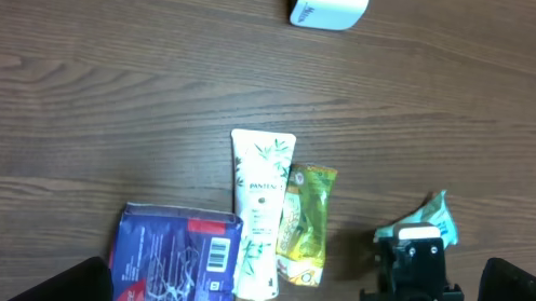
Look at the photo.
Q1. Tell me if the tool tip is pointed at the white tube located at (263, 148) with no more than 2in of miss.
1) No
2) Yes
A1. 1

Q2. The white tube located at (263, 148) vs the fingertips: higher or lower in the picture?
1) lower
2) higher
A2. 2

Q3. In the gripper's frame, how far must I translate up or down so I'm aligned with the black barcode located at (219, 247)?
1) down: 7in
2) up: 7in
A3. 1

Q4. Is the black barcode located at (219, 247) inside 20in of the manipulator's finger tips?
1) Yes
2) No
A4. 1

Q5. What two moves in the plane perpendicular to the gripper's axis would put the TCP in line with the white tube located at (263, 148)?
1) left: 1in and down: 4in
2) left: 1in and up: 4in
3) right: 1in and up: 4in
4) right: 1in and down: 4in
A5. 1

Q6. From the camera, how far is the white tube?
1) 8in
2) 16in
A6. 2

